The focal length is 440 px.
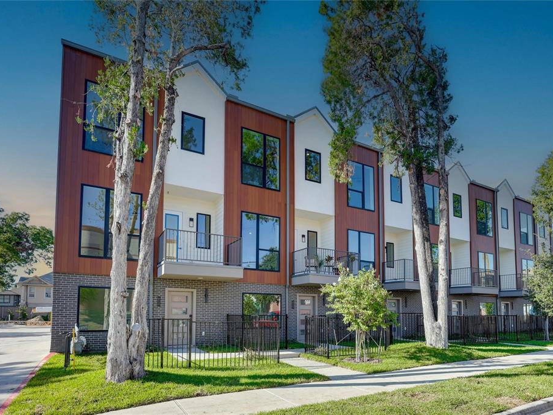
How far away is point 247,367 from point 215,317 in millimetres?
5890

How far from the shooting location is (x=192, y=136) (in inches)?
673

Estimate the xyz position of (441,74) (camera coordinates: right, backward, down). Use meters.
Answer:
(6.61, -17.73, -5.33)

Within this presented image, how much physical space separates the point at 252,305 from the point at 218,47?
33.5 ft

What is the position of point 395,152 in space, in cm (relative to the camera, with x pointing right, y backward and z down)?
(479, -1777, -221)

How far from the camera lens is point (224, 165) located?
17.7 m

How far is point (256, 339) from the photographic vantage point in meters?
12.3

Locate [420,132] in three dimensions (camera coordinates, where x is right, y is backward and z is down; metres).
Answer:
(5.91, -18.14, -3.08)

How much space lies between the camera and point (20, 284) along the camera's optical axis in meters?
49.2

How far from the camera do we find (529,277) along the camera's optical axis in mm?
22934

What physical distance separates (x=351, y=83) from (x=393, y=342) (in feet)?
33.7

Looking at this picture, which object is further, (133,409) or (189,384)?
(189,384)

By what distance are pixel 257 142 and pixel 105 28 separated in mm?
8311

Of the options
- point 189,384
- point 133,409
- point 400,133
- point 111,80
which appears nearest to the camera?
point 133,409

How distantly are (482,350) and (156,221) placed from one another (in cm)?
1258

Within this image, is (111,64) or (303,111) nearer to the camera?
(111,64)

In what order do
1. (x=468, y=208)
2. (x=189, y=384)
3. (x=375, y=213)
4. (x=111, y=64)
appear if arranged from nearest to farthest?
(x=189, y=384) → (x=111, y=64) → (x=375, y=213) → (x=468, y=208)

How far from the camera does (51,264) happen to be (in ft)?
160

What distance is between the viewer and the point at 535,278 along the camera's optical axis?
22278 millimetres

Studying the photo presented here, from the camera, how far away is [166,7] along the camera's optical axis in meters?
11.7

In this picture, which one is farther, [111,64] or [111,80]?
[111,64]

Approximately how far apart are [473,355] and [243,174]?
10701 mm

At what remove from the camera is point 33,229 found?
137ft
